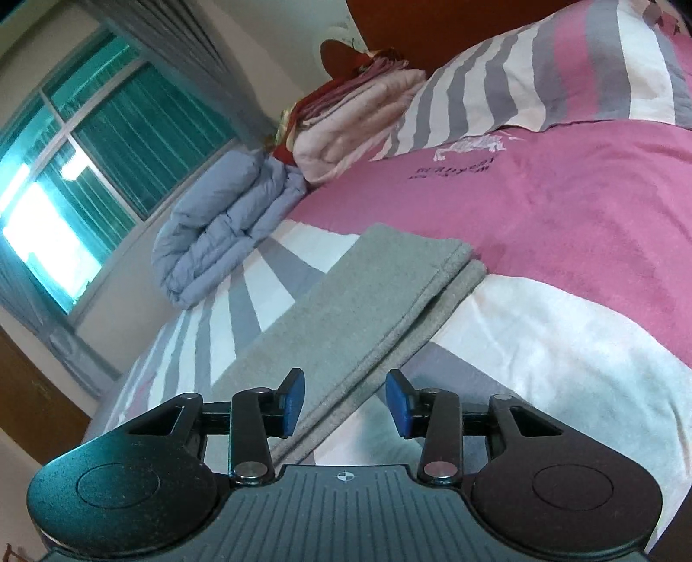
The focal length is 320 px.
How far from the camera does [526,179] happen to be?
0.258m

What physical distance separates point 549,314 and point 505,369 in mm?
41

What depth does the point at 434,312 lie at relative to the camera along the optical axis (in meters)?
0.205

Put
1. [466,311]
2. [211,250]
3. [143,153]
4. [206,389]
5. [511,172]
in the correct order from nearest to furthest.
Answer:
[466,311] → [511,172] → [206,389] → [211,250] → [143,153]

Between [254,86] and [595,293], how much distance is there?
2.003 m

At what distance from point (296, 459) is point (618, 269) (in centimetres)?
22.5

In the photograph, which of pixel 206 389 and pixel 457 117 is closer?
pixel 206 389

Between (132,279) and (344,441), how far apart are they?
186.6 centimetres

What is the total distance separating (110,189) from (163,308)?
2.643 feet

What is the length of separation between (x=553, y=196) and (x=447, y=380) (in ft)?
0.582

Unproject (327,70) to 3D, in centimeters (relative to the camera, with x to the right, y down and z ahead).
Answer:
(-9.2, -105.4, 122.0)

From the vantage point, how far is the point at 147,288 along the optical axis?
5.262 ft

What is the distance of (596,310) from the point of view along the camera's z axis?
129 millimetres

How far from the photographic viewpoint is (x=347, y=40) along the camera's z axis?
3.155 feet

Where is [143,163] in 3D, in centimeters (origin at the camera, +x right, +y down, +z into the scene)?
(-119.5, -80.2, 150.6)

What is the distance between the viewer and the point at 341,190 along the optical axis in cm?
68.7

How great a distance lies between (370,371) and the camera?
0.203 metres

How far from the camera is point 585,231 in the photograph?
6.61 inches

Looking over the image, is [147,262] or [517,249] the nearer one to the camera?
[517,249]

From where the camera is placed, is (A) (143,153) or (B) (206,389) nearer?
(B) (206,389)

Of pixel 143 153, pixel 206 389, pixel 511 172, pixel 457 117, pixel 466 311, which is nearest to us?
pixel 466 311

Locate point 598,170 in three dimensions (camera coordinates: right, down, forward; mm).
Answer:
(210, -108, 193)

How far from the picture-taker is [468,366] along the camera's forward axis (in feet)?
0.532
